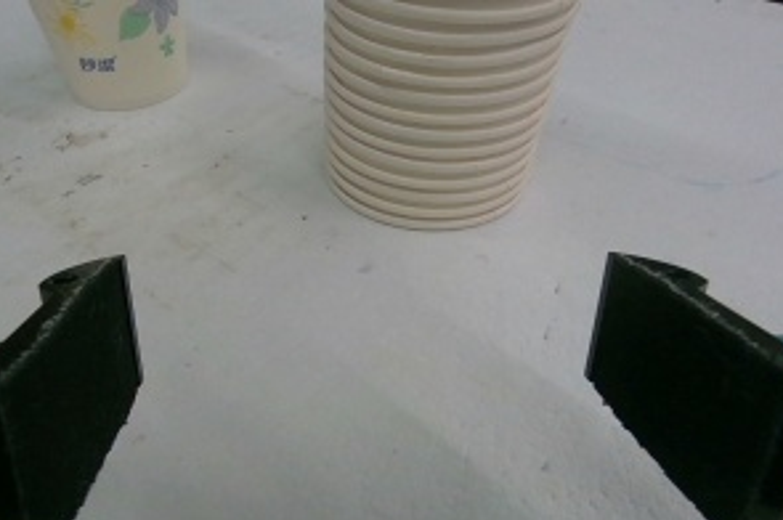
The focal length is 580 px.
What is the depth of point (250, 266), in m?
0.17
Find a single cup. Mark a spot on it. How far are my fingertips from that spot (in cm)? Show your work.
Where the fingertips would meet: at (363, 351), depth ≈ 11.2 cm
Single cup: at (115, 43), depth ≈ 22.3 cm
Forward = object depth − fingertip depth = 22.3 − 11.2 = 11.1 cm
Right of the fingertips ≈ -8.7 cm
Down from the fingertips ≈ -11.3 cm
Straight-line distance = √(forward² + right² + down²) = √(11.1² + (-8.7)² + (-11.3)²) = 18.1 cm
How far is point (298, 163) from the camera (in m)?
0.21
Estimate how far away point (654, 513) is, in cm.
11.8
